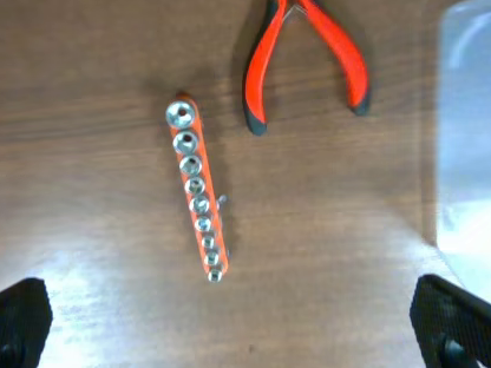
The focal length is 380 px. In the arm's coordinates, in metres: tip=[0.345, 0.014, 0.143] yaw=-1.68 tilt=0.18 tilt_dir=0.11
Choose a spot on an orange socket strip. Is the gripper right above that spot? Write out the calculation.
Orange socket strip: at (183, 117)
Going straight down, the gripper lands at: (242, 146)
Gap right in the picture ≈ -0.033 m
Gap up in the picture ≈ 0.022 m
Picture right, in the arm's axes = (cos(yaw), sin(yaw)) = (cos(-1.68), sin(-1.68)) = (-0.109, -0.994)
Picture up, in the arm's axes = (-sin(yaw), cos(yaw)) = (0.994, -0.109)
Move = gap right × picture right + gap up × picture up = -0.033 × (-0.109, -0.994) + 0.022 × (0.994, -0.109) = (0.025, 0.030) m
Target = tip + move = (0.345, 0.014) + (0.025, 0.030) = (0.370, 0.044) m
Length of the move = √(0.025² + 0.030²) = 0.039 m
Lined up (within 0.02 m)? 0.039 ≥ 0.02, so no
